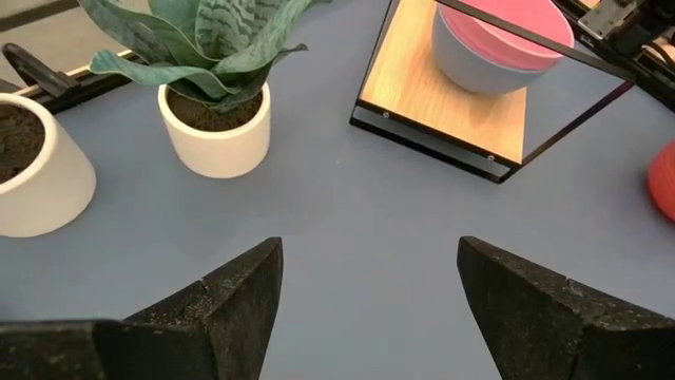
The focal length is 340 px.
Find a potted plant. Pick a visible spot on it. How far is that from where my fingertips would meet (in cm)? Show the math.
Where the fingertips would meet: at (372, 253), depth ≈ 11.0 cm
Potted plant: at (47, 177), depth ≈ 24.8 cm
Forward = object depth - fingertip depth = 24.8 - 11.0 = 13.8 cm
Right of the fingertips ≈ -22.5 cm
Down from the fingertips ≈ -3.1 cm
Total distance = sqrt(forward^2 + right^2 + down^2) = sqrt(13.8^2 + (-22.5)^2 + (-3.1)^2) = 26.6 cm
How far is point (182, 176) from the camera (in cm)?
32.8
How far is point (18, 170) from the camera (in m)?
0.246
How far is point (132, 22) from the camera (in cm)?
21.7
